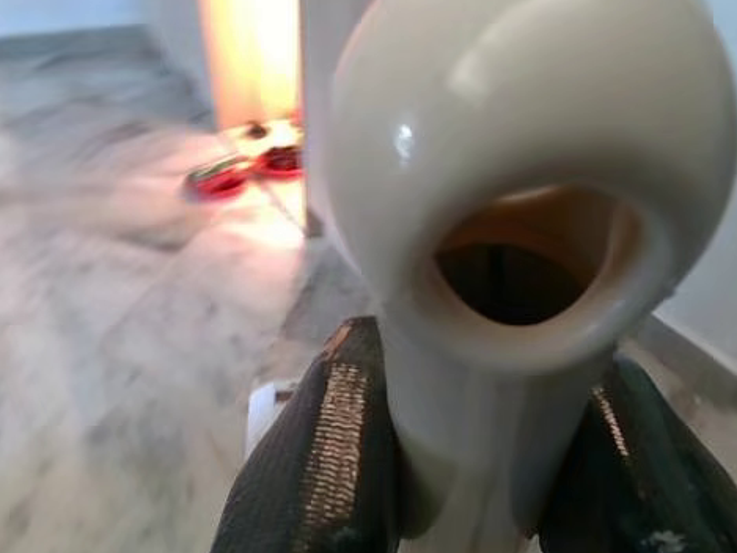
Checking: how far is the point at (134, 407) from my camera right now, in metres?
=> 1.088
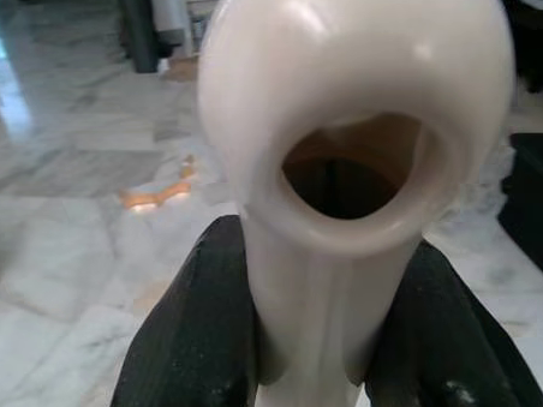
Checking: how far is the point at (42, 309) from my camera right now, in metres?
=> 1.111
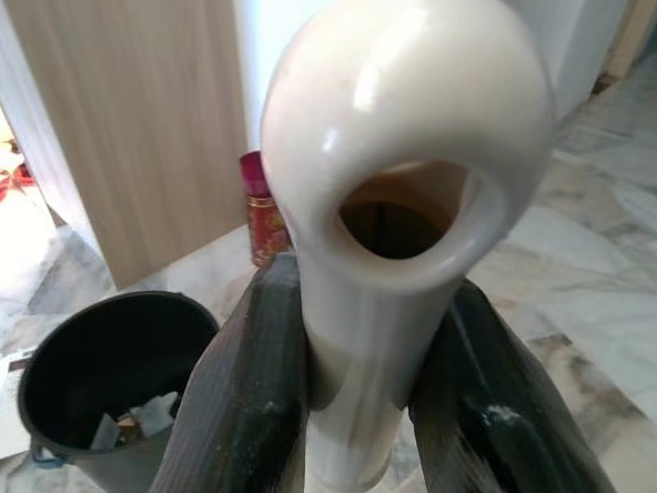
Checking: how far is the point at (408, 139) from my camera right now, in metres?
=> 0.059
